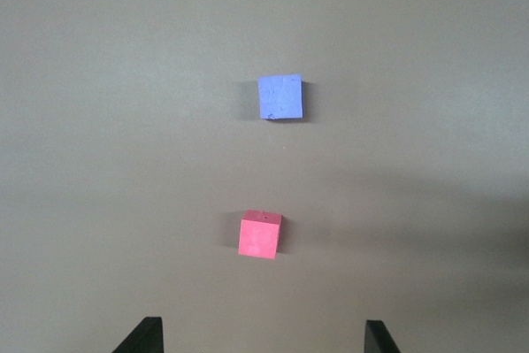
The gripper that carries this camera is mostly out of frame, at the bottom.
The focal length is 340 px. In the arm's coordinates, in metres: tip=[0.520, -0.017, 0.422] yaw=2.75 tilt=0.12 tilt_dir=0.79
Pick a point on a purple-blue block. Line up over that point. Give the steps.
Purple-blue block: pixel (279, 90)
Where the gripper would land: (291, 196)
Error right in the image ~ -0.012 m
Error up in the image ~ 0.164 m
Image right, in the arm's axes = (cos(yaw), sin(yaw)) = (cos(2.75), sin(2.75)) = (-0.924, 0.382)
Image up, in the arm's axes = (-sin(yaw), cos(yaw)) = (-0.382, -0.924)
Move = error right * image right + error up * image up = -0.012 * (-0.924, 0.382) + 0.164 * (-0.382, -0.924) = (-0.052, -0.156) m
New position = tip + move = (0.520, -0.017) + (-0.052, -0.156) = (0.468, -0.173) m
Distance to move = sqrt((-0.052)**2 + (-0.156)**2) = 0.164 m
Lined up before moving (within 0.02 m)? 0.164 >= 0.02, so no
